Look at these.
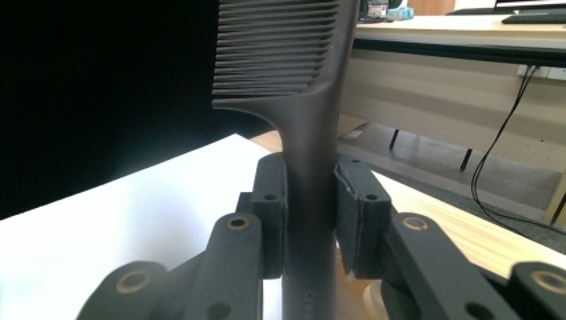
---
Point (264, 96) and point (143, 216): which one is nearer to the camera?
point (264, 96)

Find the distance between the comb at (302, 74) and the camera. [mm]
87 mm

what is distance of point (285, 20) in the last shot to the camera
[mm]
85 mm

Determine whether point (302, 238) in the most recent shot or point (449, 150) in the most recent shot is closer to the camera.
point (302, 238) in the most recent shot

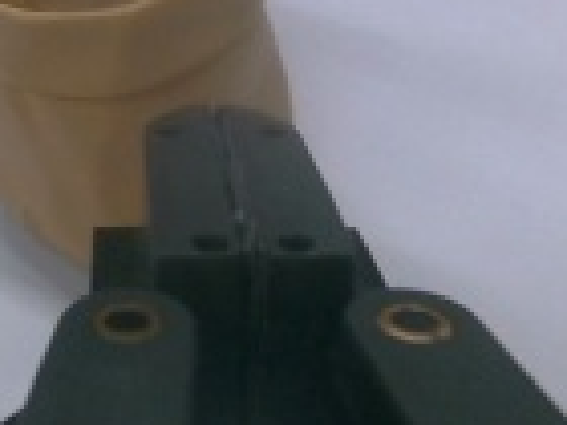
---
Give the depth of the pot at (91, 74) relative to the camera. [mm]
165 mm

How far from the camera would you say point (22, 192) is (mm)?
199 mm

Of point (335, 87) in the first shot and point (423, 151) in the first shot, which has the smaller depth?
point (335, 87) in the first shot

